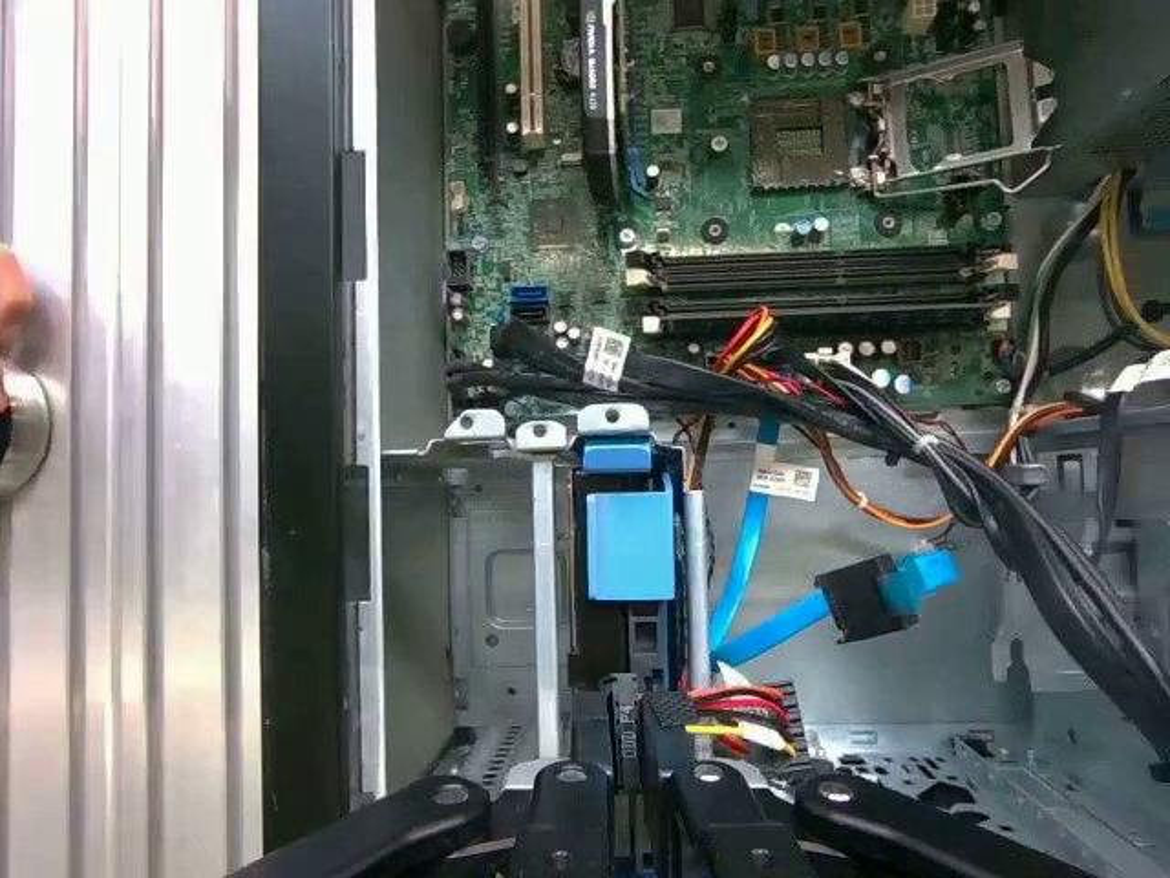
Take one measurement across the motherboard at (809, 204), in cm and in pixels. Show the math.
Physical size ≈ 24.4 cm
Endpoints: (446, 204), (1006, 204)
Apparent size = 1006 - 446 = 560 px
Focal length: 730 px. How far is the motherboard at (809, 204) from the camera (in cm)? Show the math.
Depth = focal length × physical size / apparent size = 730 × 24.4 / 560 = 31.8 cm
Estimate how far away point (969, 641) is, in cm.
32.0
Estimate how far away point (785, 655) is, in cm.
32.5
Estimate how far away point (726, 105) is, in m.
0.321
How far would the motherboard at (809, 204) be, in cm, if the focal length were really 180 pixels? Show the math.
Depth = focal length × physical size / apparent size = 180 × 24.4 / 560 = 7.8 cm
